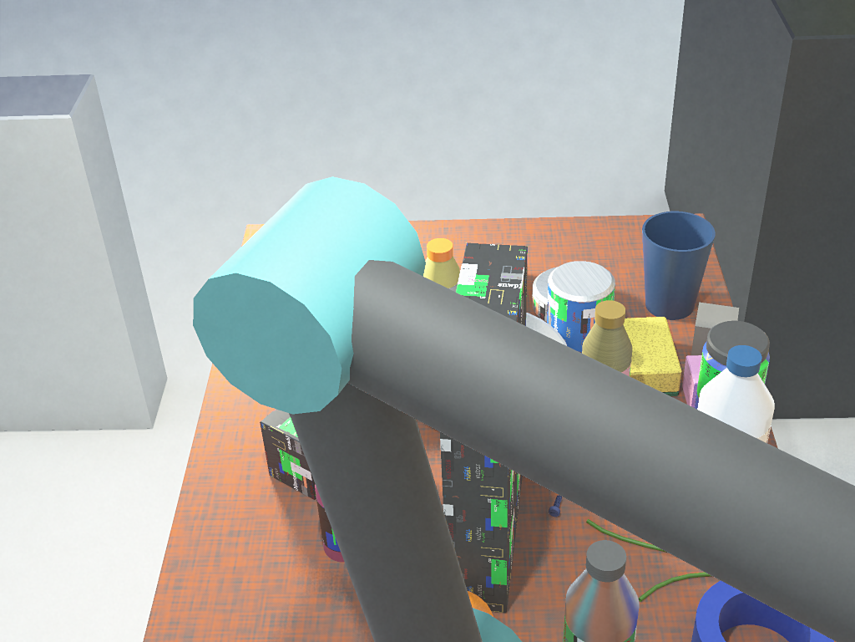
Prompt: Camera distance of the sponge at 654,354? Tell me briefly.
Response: Close to 127 cm.

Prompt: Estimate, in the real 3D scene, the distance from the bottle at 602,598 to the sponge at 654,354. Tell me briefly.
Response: Roughly 45 cm.

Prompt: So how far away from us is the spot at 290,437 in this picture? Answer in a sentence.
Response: The spot at 290,437 sits about 113 cm away.

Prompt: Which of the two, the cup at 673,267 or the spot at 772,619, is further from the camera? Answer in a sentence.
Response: That would be the cup at 673,267.

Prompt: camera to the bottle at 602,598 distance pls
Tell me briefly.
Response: 87 cm, roughly.

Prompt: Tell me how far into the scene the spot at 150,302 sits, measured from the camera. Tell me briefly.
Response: Estimated at 264 cm.

